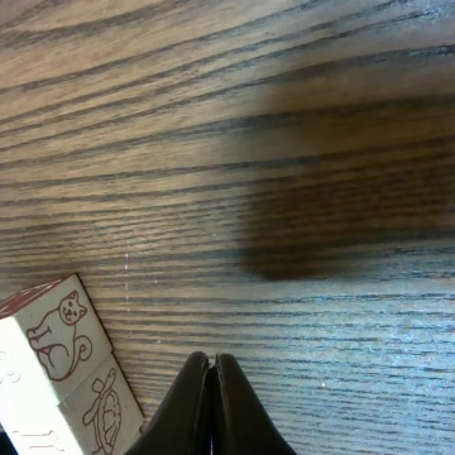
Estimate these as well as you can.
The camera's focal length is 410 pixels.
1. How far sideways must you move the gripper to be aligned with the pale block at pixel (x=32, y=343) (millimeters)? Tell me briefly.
It comes to 51 millimeters left.
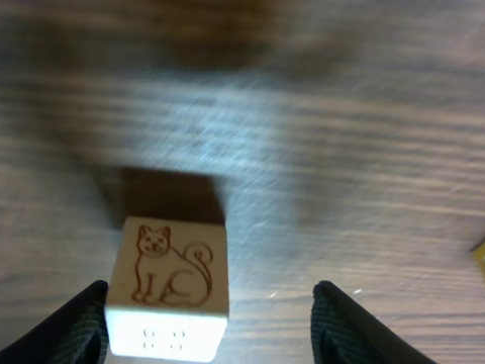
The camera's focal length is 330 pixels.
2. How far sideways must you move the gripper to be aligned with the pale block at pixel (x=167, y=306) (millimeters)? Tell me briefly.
It comes to 9 millimeters left.
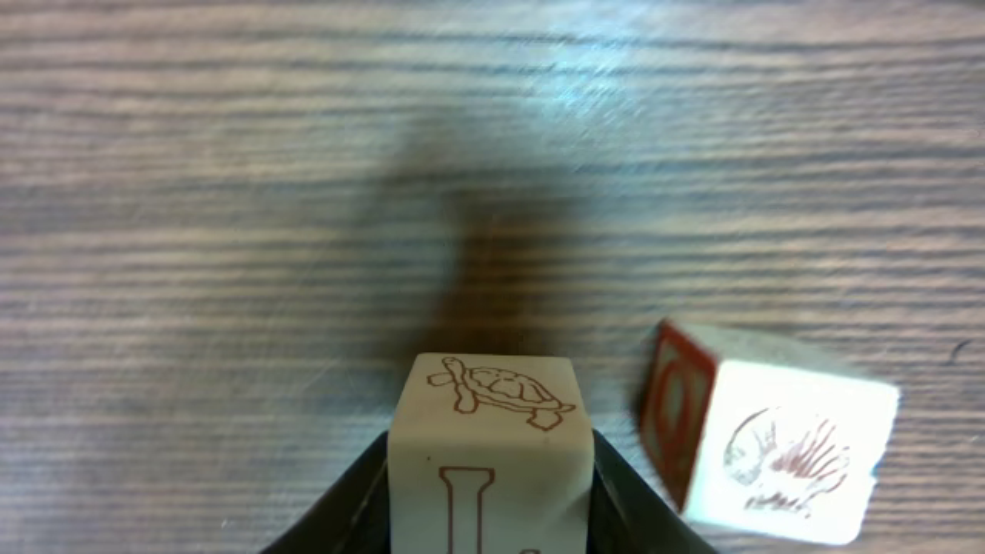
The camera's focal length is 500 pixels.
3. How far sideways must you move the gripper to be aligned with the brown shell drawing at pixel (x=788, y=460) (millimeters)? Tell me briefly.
It comes to 50 millimeters right.
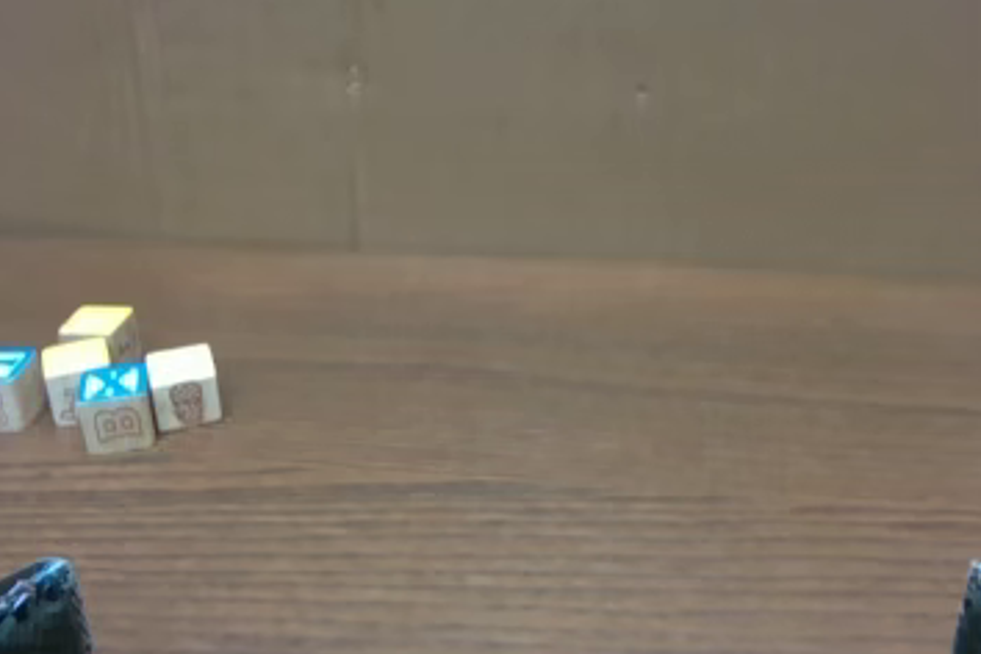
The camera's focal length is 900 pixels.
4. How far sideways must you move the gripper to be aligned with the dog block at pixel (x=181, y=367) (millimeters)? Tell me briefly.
It comes to 167 millimeters left.
